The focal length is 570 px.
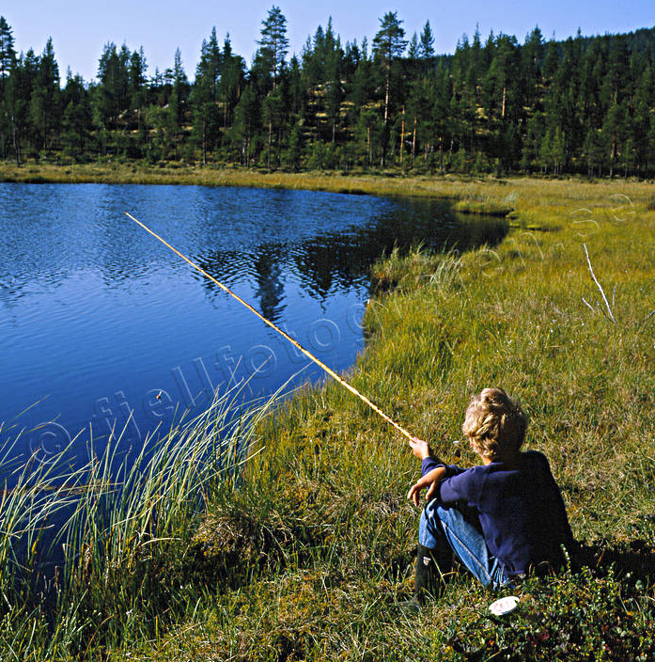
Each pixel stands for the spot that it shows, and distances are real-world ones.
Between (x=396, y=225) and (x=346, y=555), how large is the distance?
74.7ft

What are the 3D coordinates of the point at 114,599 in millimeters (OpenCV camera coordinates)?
(-1239, 1559, 3317)

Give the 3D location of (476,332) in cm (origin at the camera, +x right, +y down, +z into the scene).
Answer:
(208, 2, 792)

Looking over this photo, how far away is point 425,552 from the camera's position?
3065 millimetres

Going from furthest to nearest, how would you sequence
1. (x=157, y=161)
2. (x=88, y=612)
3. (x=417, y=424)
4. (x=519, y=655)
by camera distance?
1. (x=157, y=161)
2. (x=417, y=424)
3. (x=88, y=612)
4. (x=519, y=655)

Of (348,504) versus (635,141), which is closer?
(348,504)

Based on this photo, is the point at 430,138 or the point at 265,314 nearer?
the point at 265,314

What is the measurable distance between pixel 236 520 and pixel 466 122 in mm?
76192

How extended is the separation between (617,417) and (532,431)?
0.85m

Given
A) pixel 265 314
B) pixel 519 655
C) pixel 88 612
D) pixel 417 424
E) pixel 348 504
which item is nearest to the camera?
pixel 519 655

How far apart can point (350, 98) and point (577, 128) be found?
3170cm

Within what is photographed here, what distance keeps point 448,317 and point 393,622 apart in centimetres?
633

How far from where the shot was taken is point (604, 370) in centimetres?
595

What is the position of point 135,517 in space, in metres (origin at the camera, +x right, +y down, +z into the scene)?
(-1.22, 1.18, 3.62)

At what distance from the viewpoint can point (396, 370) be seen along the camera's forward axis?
6.89 metres

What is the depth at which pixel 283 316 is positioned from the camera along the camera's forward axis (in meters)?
11.6

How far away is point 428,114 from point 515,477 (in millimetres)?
73736

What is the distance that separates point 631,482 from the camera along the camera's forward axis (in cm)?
401

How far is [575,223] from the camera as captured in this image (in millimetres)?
21114

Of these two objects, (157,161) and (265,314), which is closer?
(265,314)

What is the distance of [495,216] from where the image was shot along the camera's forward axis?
30360mm

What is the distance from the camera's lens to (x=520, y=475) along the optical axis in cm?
260

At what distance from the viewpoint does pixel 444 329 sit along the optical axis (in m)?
8.17
